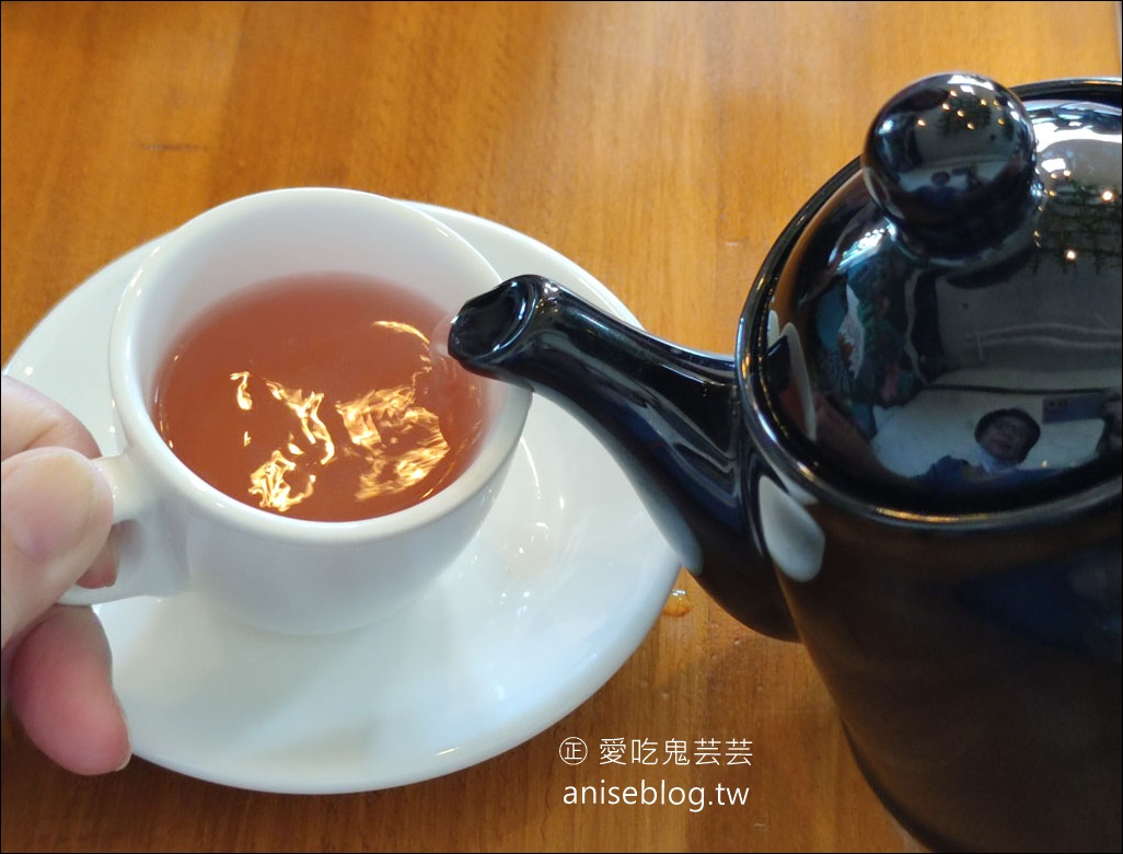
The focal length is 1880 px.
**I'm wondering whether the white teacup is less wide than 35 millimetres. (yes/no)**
No.

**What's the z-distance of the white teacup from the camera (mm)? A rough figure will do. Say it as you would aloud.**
Three hundred thirty-three millimetres.

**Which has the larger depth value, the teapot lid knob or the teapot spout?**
The teapot spout.

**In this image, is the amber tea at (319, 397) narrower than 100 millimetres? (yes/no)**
Yes.

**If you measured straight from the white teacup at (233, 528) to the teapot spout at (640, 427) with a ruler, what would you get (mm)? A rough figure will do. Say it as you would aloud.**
Seventy-four millimetres.

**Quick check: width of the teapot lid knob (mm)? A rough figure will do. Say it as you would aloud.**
Twenty-seven millimetres.

